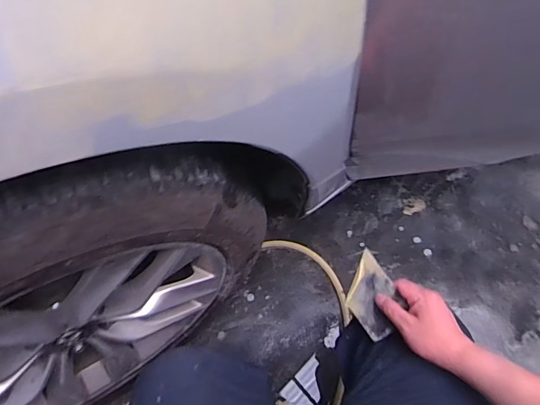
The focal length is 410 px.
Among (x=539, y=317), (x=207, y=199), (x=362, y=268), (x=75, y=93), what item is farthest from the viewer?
(x=539, y=317)

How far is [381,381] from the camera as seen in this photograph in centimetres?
54.2

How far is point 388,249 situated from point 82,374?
0.68 metres

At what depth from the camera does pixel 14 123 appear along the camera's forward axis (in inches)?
9.15

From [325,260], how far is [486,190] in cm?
44.5

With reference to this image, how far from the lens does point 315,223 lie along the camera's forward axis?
0.99 meters

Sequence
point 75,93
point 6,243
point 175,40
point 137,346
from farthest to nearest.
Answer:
point 137,346 → point 6,243 → point 175,40 → point 75,93

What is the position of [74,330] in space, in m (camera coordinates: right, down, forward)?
(-0.267, 0.174, 0.566)

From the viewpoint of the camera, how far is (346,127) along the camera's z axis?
0.51m

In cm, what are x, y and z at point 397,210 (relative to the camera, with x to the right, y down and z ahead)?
(31.0, 1.8, 100.7)

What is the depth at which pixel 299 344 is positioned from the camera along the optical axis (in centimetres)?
88.3

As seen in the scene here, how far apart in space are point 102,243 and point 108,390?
0.51 m

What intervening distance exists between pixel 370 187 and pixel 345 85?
63.3 cm

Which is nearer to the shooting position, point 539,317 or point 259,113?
point 259,113

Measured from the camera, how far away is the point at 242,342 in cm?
88.3

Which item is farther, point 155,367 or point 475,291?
point 475,291

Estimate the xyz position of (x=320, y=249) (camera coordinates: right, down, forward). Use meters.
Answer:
(0.119, 0.111, 0.972)

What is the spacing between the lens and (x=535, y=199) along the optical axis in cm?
101.4

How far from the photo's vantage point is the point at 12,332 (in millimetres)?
429

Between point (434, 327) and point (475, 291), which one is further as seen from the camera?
point (475, 291)

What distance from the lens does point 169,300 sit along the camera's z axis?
0.65 meters

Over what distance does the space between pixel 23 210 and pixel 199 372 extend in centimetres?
35.0

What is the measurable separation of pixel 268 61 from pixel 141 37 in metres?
0.10
